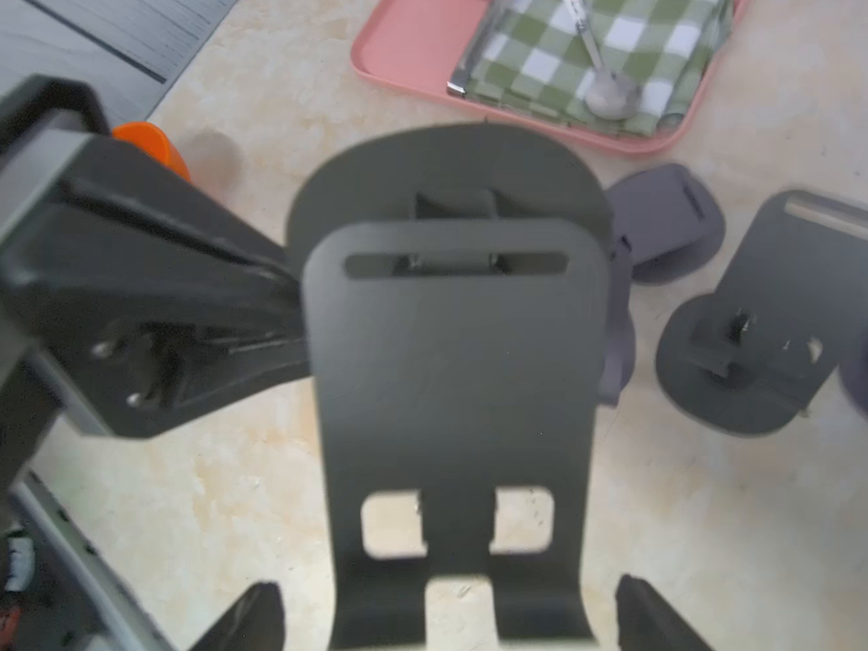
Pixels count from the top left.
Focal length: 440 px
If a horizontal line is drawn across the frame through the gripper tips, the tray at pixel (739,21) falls above it.
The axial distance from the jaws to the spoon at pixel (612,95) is 29.6 centimeters.
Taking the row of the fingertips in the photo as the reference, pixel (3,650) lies below it.
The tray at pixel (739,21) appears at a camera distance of 32.7 centimeters.
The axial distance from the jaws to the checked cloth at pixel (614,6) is 35.2 centimeters.
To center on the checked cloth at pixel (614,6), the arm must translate right.
